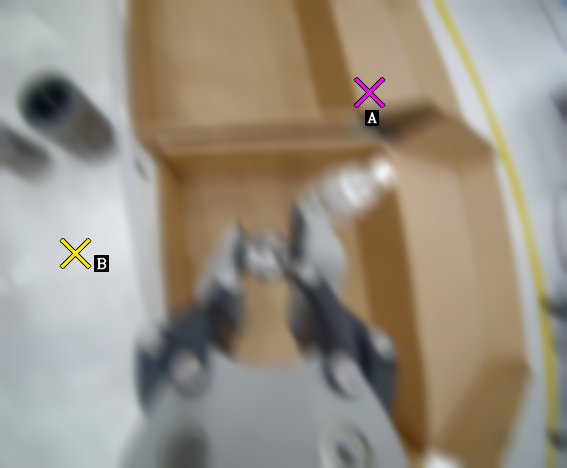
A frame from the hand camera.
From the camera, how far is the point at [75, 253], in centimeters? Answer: 21.2 cm
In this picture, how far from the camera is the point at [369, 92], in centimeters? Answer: 22.3 cm
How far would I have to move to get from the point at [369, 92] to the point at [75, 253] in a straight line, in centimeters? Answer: 35.8 cm
